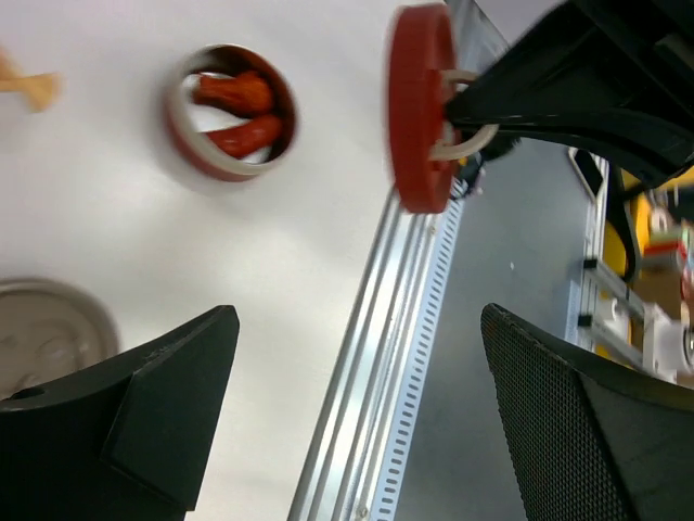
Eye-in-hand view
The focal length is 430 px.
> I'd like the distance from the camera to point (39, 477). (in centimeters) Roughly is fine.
Maybe 6 cm.
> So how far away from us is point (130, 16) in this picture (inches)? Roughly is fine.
It's about 15 in away.
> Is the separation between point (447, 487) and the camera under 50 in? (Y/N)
Y
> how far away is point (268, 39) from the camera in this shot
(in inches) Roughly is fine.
Its depth is about 18 in.
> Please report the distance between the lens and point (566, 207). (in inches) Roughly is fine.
Somewhere near 34 in.
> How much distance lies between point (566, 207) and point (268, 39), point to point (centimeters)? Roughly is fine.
approx 67 cm
